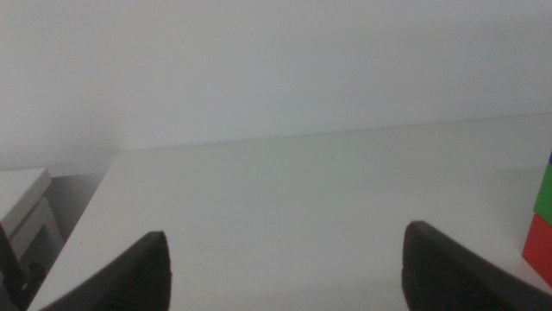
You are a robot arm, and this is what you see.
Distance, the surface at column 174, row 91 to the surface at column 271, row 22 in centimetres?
18.2 cm

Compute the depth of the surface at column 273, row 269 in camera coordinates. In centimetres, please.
38.7 cm

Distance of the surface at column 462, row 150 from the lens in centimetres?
58.0 cm

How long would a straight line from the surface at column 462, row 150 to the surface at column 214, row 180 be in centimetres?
36.7 cm

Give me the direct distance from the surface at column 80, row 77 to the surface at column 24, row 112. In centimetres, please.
11.2 cm

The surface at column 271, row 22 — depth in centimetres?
57.5 cm

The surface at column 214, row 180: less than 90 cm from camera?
yes

